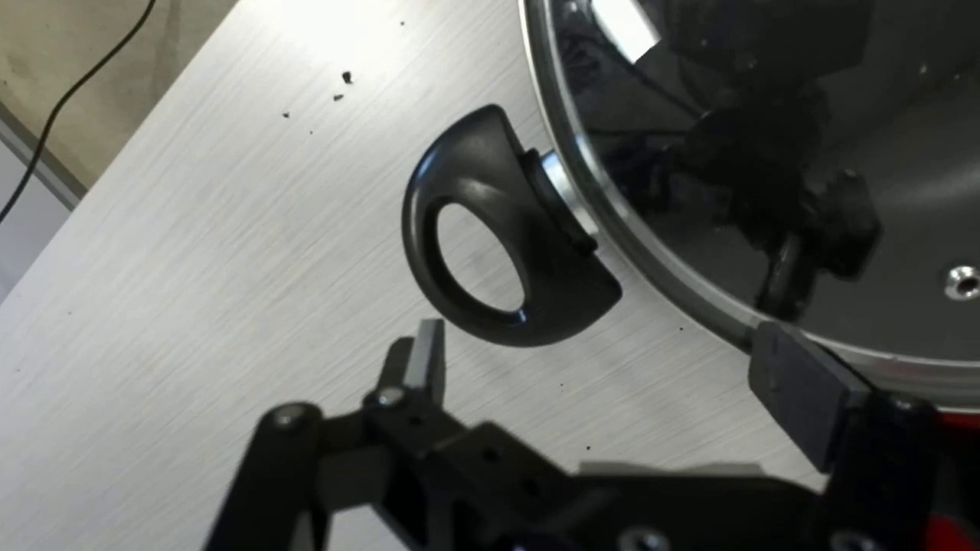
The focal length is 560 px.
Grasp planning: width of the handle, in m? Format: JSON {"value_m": 0.056}
